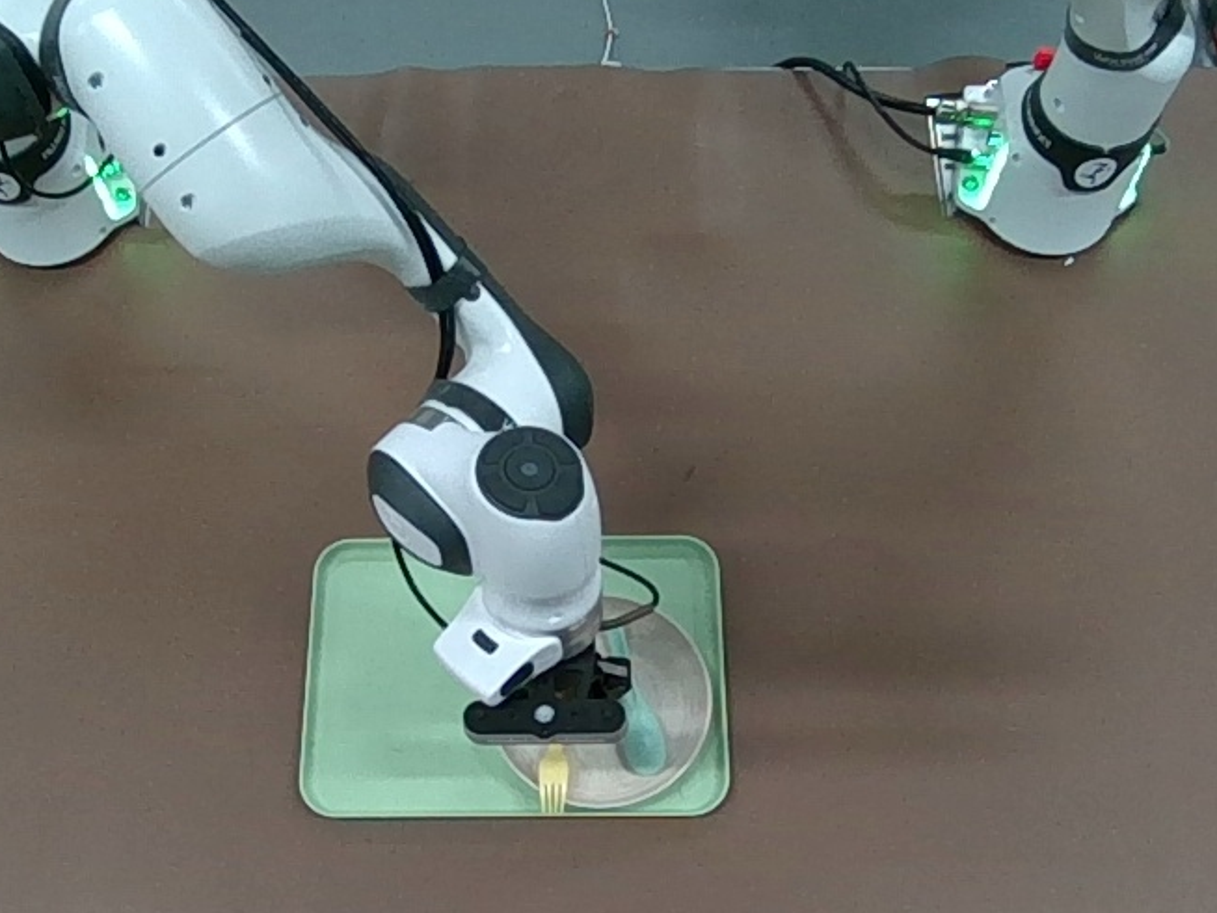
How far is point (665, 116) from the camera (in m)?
1.35
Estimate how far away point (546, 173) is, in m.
1.33
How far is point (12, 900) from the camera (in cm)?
107.0
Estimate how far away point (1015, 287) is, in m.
1.27
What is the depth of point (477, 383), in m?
0.85
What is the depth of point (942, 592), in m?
1.16
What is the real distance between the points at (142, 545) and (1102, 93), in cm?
97.8
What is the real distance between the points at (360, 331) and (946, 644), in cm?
66.2
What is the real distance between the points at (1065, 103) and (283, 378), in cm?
79.3
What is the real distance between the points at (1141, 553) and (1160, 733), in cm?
17.8
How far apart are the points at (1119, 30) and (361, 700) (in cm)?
86.7
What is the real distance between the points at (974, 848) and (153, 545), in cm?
81.1
